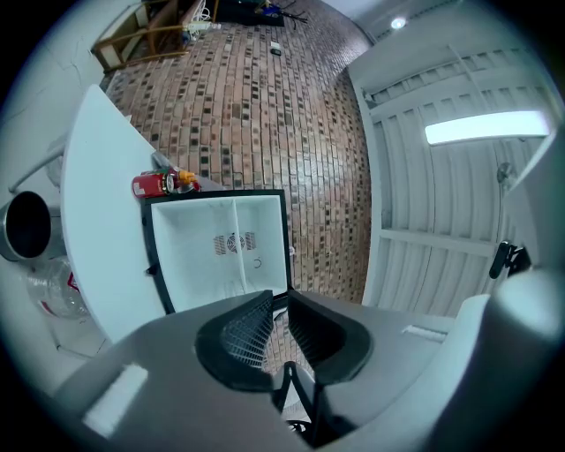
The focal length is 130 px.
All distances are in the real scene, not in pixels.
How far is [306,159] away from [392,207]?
1499 millimetres

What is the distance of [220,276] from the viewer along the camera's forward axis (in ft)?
1.888

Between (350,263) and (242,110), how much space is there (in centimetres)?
156.3

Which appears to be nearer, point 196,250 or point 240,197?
point 240,197

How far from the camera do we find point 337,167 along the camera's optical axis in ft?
3.443

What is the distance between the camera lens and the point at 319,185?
97.6cm

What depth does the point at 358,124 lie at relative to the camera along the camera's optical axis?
1170 mm

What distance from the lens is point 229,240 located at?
23.32 inches

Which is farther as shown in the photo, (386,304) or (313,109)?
(386,304)

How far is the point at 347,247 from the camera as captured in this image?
119.9 cm

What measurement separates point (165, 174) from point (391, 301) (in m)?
2.692

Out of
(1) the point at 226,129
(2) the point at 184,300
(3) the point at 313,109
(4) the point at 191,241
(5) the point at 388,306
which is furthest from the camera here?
(5) the point at 388,306

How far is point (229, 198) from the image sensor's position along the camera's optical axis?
0.397 meters

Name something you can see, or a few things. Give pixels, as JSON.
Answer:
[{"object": "shelf", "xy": [236, 239]}]

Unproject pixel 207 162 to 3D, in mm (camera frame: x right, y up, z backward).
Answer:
(-417, 339, -621)

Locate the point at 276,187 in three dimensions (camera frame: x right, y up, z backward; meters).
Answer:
(-0.048, 0.242, -0.826)

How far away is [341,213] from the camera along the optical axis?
1.112 meters

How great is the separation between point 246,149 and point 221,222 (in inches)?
18.19
